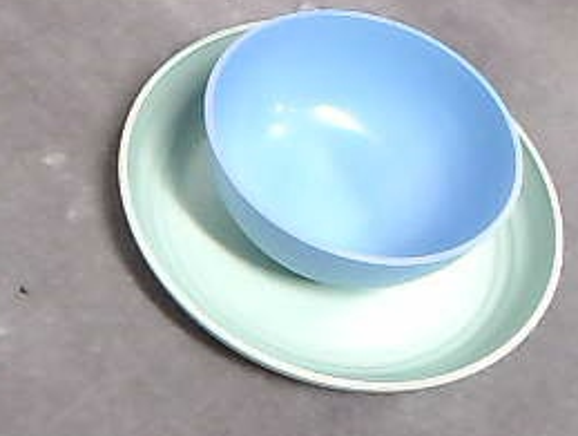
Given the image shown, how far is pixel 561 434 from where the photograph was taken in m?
0.43

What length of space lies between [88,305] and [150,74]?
0.14 metres

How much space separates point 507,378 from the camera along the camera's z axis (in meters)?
0.44

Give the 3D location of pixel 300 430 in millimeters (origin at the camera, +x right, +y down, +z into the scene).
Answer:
(4, 84, 400)

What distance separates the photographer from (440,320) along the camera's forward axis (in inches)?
17.58

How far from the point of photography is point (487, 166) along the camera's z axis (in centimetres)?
44.4

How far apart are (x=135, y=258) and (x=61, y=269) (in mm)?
32

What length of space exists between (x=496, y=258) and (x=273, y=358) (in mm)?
135

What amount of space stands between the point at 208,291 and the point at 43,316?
0.222ft

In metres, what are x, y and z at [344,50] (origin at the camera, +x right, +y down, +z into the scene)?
(0.026, -0.077, 0.469)

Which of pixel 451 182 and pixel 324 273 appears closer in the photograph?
pixel 324 273

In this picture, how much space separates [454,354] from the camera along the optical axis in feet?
1.42

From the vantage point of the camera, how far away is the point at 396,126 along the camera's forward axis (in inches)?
18.83

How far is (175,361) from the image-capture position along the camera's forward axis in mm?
404

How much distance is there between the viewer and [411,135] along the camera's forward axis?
475 millimetres

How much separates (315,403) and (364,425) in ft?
0.07

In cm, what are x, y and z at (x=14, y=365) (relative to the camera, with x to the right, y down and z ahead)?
(-10.6, 5.7, 38.7)

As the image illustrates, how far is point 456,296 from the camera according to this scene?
0.46 m

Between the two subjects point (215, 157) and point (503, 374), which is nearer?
point (215, 157)

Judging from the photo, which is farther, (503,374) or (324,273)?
(503,374)
